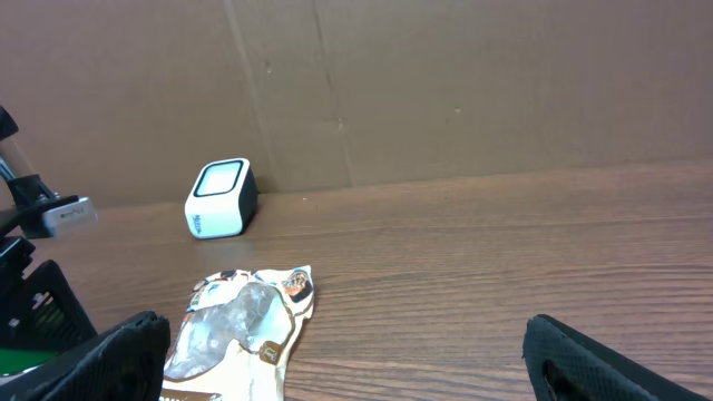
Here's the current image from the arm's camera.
How far should I advance the hand so its fingertips are level with the crinkled snack bag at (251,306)? Answer: 207 millimetres
To center the gripper on the crinkled snack bag, go left or right? Answer: left
